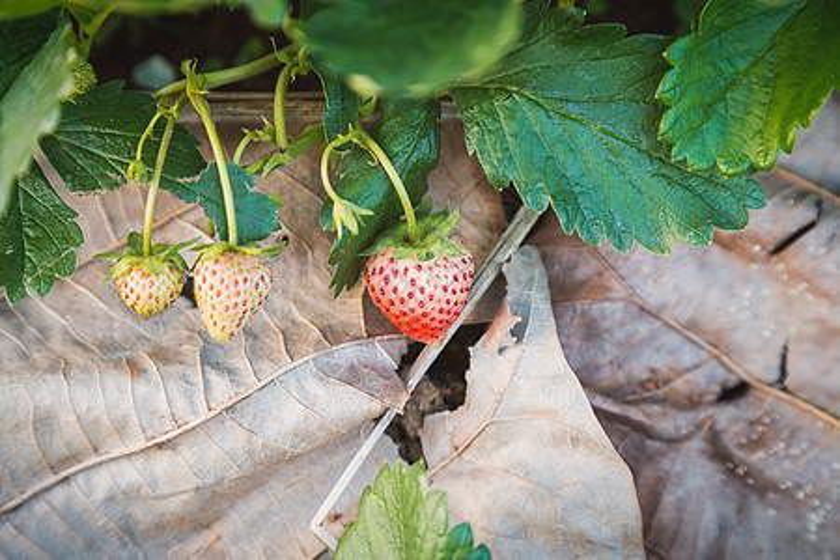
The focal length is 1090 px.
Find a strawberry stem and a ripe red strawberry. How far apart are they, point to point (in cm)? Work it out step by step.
Strawberry stem: pixel (215, 148), depth ≈ 28.7 cm
Ripe red strawberry: pixel (420, 292), depth ≈ 30.6 cm
Offset in the image plane ≈ 6.7 cm
Depth offset = 30.6 - 28.7 = 1.9 cm
Straight-line distance = √(offset in the image plane² + depth offset²) = √(6.7² + 1.9²) = 7.0 cm
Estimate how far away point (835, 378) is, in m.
0.340
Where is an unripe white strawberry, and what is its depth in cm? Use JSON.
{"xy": [230, 290], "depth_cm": 29.5}
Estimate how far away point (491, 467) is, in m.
0.341
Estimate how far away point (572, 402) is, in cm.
33.7
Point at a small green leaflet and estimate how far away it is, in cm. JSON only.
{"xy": [596, 139], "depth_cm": 30.1}
